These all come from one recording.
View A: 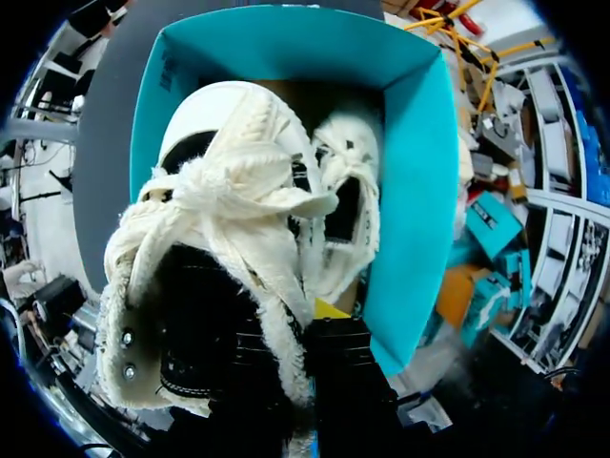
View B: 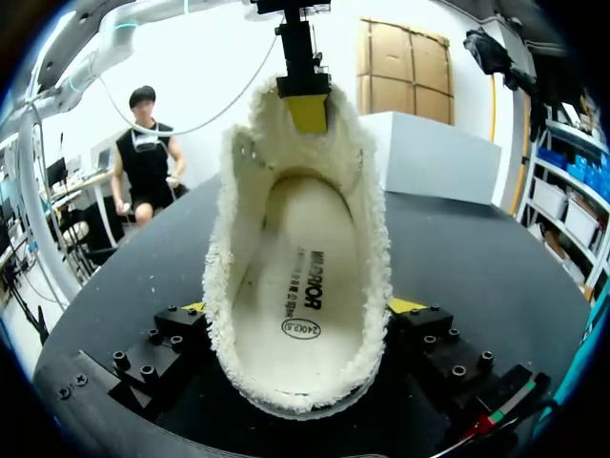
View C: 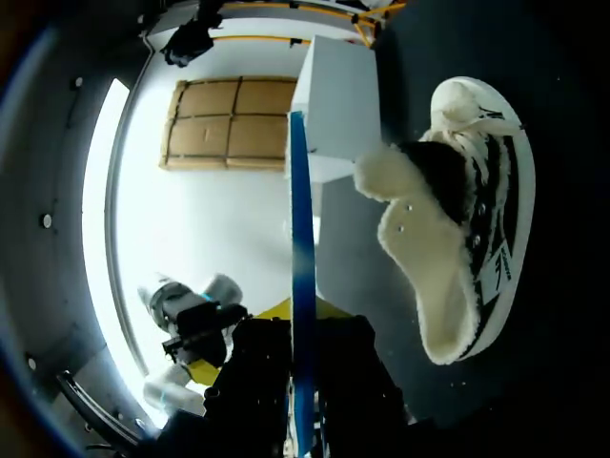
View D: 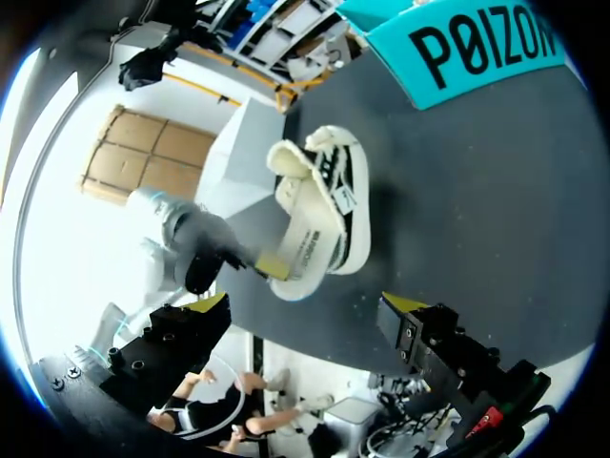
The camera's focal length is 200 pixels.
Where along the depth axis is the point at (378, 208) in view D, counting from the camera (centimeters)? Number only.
27.6
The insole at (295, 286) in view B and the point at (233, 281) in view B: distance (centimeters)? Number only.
3.3
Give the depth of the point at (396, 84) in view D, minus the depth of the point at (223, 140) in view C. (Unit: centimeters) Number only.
-101.2
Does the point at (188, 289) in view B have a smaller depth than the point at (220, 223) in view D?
yes
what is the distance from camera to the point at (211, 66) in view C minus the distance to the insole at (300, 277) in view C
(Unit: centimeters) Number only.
119.6
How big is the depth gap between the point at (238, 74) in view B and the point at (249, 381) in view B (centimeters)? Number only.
113.7
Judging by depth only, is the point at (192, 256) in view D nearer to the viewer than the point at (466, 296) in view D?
no
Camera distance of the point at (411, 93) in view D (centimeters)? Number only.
21.4
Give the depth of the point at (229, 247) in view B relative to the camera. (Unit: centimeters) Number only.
8.1
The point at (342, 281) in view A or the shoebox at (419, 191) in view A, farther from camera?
point at (342, 281) in view A
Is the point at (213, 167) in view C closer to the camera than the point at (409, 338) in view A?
no
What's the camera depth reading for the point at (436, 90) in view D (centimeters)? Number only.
19.5
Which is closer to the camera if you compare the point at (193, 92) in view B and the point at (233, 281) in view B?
point at (233, 281) in view B
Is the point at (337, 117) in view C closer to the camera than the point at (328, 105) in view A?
no
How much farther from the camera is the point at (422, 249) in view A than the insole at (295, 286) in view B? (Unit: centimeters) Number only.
9.3
